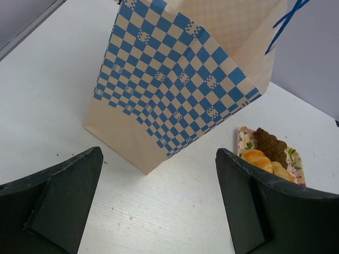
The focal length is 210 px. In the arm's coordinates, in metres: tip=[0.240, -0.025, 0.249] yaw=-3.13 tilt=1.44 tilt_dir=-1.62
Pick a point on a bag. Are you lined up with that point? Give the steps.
Bag: at (174, 79)
Going straight down, the gripper lands at: (102, 209)
Gap right in the picture ≈ 0.027 m
Gap up in the picture ≈ 0.103 m
Picture right, in the arm's axes = (cos(yaw), sin(yaw)) = (cos(-3.13), sin(-3.13)) = (-1.000, -0.012)
Picture up, in the arm's axes = (-sin(yaw), cos(yaw)) = (0.012, -1.000)
Move = gap right · picture right + gap up · picture up = 0.027 · (-1.000, -0.012) + 0.103 · (0.012, -1.000) = (-0.026, -0.103) m
Target = tip + move = (0.240, -0.025) + (-0.026, -0.103) = (0.214, -0.128) m
Distance to move = √((-0.026)² + (-0.103)²) = 0.106 m
Lined up (within 0.02 m)? 0.106 ≥ 0.02, so no
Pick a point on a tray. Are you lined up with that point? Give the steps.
Tray: at (244, 139)
Going straight down, the gripper lands at: (102, 209)
Gap right in the picture ≈ 0.328 m
Gap up in the picture ≈ 0.195 m
Picture right, in the arm's axes = (cos(yaw), sin(yaw)) = (cos(-3.13), sin(-3.13)) = (-1.000, -0.012)
Picture up, in the arm's axes = (-sin(yaw), cos(yaw)) = (0.012, -1.000)
Move = gap right · picture right + gap up · picture up = 0.328 · (-1.000, -0.012) + 0.195 · (0.012, -1.000) = (-0.326, -0.199) m
Target = tip + move = (0.240, -0.025) + (-0.326, -0.199) = (-0.086, -0.224) m
Distance to move = √((-0.326)² + (-0.199)²) = 0.382 m
Lined up (within 0.02 m)? 0.382 ≥ 0.02, so no
